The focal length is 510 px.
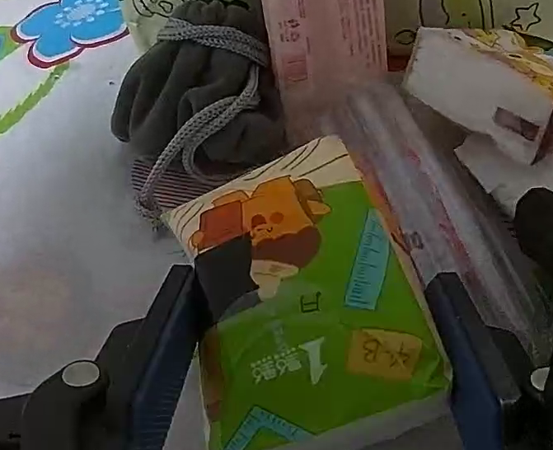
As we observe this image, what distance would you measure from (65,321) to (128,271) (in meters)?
0.03

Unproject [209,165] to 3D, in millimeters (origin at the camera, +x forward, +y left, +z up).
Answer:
(163, 22, 19)

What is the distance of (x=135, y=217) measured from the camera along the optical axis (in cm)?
16.6

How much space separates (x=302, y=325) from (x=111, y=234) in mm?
86

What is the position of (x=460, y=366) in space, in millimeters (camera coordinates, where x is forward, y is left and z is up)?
(87, -33, -27)

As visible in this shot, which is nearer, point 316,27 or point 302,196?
point 302,196

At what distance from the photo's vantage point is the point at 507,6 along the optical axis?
17.2cm

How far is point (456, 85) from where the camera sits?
13.5cm

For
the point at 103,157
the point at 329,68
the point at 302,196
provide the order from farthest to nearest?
the point at 103,157, the point at 329,68, the point at 302,196

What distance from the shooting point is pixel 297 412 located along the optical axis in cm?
9.5

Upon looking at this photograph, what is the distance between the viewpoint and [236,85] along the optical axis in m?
0.16

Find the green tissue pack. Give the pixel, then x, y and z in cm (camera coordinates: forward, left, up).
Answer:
[318, 321], at (10.2, -0.8, -2.0)

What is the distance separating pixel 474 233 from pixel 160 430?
0.09 m

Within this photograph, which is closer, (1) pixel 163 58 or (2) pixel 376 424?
(2) pixel 376 424

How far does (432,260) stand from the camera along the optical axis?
0.12 metres

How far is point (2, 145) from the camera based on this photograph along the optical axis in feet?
0.64

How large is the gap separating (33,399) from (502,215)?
12.9 cm

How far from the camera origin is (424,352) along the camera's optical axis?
0.308 feet
